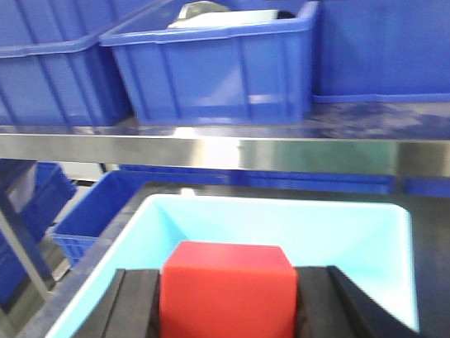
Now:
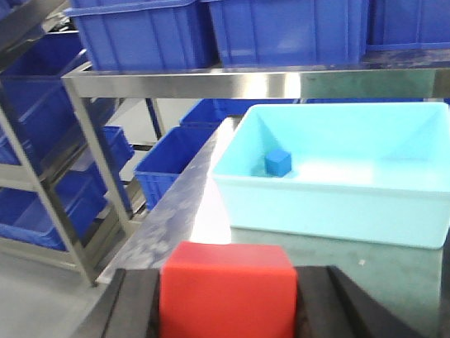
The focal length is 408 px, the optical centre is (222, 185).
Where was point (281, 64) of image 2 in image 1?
[207, 121]
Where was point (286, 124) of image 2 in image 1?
[199, 219]
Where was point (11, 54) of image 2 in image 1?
out of view
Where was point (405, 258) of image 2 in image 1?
out of view
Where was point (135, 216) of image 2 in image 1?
[56, 285]
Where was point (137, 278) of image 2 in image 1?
on the gripper
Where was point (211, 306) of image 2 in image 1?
moved
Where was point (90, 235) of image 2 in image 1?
[18, 295]
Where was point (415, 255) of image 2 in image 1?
out of view
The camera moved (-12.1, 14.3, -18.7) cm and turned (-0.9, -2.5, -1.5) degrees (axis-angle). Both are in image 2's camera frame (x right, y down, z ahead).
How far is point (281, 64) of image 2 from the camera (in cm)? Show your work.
Match in image 1: (207, 121)
Lens distortion: small
With the camera's turn undone = (207, 121) rotated by (0.9, 2.5, 1.5) degrees = (227, 114)
Disparity in x = 227 − 281 = -54 px
Pixels from centre = 227 − 222 = 5 px
Depth = (focal length × move right − pixels from centre × move ahead) ÷ disparity = (408 × (-12.1) − 5 × (-18.7)) ÷ (-54) = (-4936.8 − (-93.5)) ÷ (-54) = -4843.3 ÷ (-54) = 89.7 cm
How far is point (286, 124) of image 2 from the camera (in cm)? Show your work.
Match in image 1: (199, 219)
Lens distortion: small
With the camera's turn undone = (199, 219) rotated by (0.9, 2.5, 1.5) degrees = (216, 212)
Disparity in y = 212 − 124 = 88 px
Pixels from centre = 212 − 185 = 27 px
Depth = (focal length × move down − pixels from centre × move ahead) ÷ disparity = (408 × 14.3 − 27 × (-18.7)) ÷ 88 = (5834.4 − (-504.9)) ÷ 88 = 6339.3 ÷ 88 = 72.0 cm
